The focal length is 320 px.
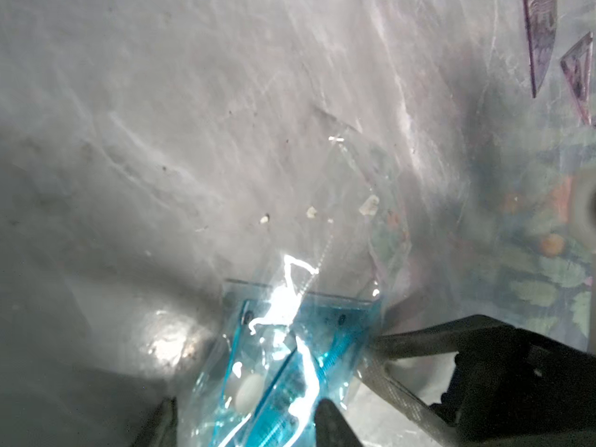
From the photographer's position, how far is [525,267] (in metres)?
0.301

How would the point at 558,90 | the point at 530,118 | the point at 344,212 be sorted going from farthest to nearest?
the point at 558,90 > the point at 530,118 > the point at 344,212

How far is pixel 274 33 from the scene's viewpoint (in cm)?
10.0

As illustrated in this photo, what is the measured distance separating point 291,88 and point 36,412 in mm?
112

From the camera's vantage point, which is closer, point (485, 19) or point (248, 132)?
point (248, 132)

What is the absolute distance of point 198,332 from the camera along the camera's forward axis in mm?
92

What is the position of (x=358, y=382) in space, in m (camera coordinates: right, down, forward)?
(0.028, 0.071, 0.152)

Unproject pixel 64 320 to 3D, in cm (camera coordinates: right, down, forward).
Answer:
(-5.6, 2.2, 6.8)

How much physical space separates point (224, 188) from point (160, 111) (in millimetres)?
26

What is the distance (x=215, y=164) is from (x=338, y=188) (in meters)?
0.055

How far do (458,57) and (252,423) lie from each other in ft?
0.624

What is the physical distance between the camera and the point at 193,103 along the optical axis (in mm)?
85

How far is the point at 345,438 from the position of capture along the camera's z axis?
0.249 ft

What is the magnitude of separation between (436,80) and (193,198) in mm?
138

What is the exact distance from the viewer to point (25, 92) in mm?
59

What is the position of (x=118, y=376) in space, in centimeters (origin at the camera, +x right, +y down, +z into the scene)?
(-4.9, 3.9, 7.7)

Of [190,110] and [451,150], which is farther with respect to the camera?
[451,150]

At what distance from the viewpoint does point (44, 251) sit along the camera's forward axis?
6.4 cm

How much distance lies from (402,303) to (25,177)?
0.165m

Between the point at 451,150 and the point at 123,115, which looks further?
the point at 451,150

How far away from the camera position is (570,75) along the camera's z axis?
1.021ft

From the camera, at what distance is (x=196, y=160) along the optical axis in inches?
3.41

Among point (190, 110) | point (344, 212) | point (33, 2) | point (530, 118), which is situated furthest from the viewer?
point (530, 118)
